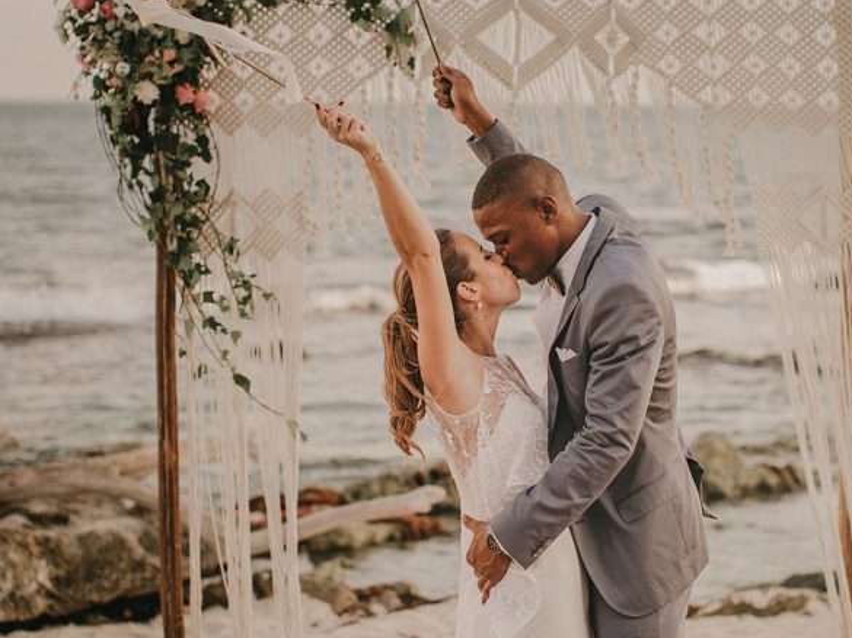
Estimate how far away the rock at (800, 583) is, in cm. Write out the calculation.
Edges: (780, 583), (827, 590)
Physical size ≈ 24.6 cm
Size in pixels = √((827 − 780)² + (590 − 583)²) = 48 px
Focal length ≈ 1390 px
Distance = focal length × physical size ÷ size in pixels = 1390 × 24.6 ÷ 48 = 712.4 cm
